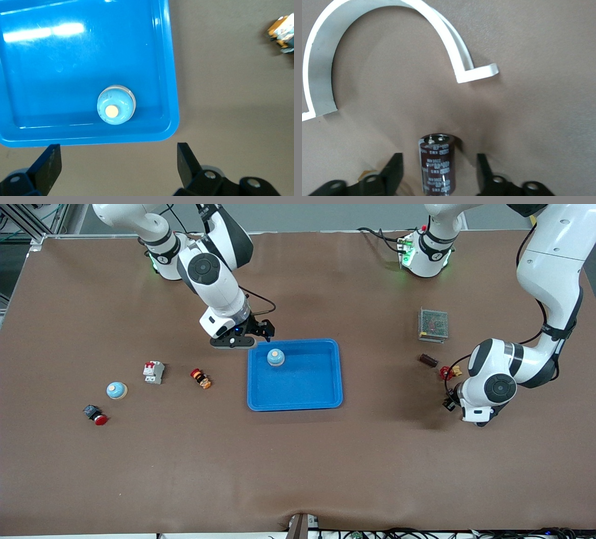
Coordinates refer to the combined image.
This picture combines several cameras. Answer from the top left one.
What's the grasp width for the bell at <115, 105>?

About 6.1 cm.

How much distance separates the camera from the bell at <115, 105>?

About 30.1 cm.

